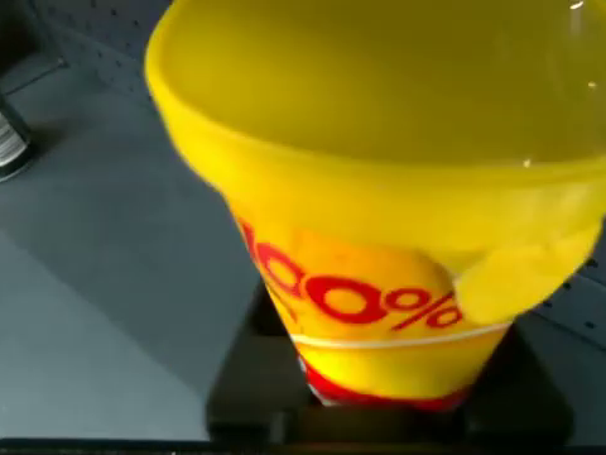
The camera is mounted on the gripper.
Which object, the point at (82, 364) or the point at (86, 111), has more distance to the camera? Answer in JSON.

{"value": "point at (86, 111)"}

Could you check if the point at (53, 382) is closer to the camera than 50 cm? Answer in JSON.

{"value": true}

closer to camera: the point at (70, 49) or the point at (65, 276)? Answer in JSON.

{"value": "point at (65, 276)"}

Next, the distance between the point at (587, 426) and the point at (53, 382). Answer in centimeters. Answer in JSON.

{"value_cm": 28.9}

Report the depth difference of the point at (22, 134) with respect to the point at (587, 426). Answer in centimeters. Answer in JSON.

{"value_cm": 12.2}

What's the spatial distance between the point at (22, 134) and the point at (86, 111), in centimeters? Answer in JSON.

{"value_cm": 6.0}

